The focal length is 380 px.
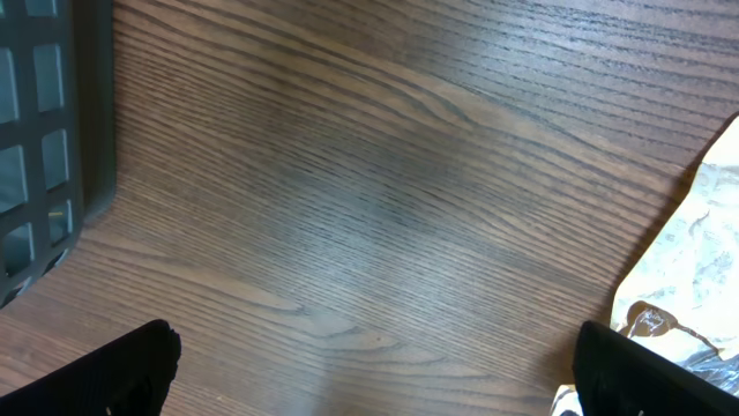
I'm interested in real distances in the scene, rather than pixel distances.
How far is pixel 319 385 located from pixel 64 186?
20.0 centimetres

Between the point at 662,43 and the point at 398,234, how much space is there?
0.149 meters

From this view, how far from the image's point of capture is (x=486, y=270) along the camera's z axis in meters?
0.215

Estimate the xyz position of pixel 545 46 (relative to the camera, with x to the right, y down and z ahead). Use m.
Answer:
(0.078, -0.073, 0.167)

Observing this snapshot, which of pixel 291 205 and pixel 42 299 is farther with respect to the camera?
pixel 42 299

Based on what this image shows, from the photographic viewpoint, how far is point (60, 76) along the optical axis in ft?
0.519

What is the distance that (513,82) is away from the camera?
6.89 inches

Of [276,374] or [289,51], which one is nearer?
[289,51]

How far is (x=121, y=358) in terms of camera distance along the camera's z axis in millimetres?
74

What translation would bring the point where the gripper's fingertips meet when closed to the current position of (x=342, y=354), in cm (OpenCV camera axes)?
(-1.9, 6.5, 16.1)

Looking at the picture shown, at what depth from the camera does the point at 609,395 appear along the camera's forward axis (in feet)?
0.250

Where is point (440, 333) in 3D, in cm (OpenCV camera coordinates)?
(4.4, 7.8, 23.7)

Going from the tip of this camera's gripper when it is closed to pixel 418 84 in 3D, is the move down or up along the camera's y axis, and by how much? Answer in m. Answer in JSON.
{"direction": "up", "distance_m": 0.094}

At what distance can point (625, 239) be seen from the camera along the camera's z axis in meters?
0.196

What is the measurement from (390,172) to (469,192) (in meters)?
0.043

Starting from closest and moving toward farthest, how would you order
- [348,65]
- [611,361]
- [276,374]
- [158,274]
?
[611,361] < [348,65] < [158,274] < [276,374]

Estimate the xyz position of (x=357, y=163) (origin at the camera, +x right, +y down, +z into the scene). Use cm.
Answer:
(-0.8, -2.4, 20.2)

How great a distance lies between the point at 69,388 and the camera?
0.062 meters

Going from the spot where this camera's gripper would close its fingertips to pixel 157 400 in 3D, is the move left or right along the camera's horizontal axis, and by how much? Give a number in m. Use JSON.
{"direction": "left", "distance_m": 0.049}

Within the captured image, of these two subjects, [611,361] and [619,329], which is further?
[619,329]

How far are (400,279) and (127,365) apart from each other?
6.50 inches

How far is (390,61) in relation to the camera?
0.589 feet

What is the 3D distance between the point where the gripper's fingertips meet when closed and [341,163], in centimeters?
12.4

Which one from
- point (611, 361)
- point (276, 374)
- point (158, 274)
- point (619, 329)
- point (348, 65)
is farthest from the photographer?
point (276, 374)

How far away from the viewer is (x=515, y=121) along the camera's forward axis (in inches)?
7.15

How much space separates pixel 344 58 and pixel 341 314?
154 mm

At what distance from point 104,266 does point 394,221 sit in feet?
0.676
